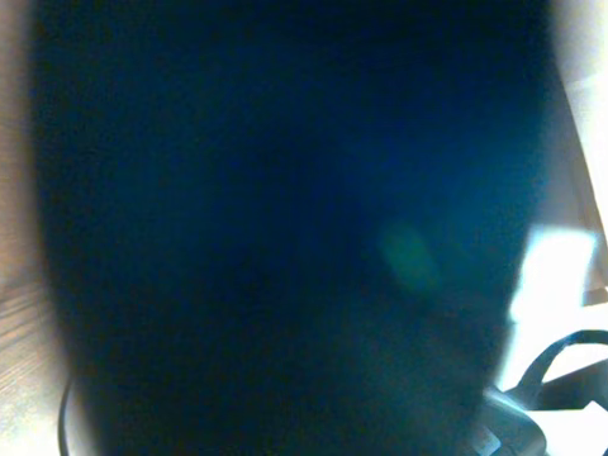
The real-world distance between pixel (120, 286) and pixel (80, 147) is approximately 14.8 cm.
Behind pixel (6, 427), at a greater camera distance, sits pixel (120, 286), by 12.8 cm.
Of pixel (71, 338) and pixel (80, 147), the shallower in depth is pixel (71, 338).
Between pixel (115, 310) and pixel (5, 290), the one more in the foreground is pixel (5, 290).
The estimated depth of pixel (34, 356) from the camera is 29.4 cm.
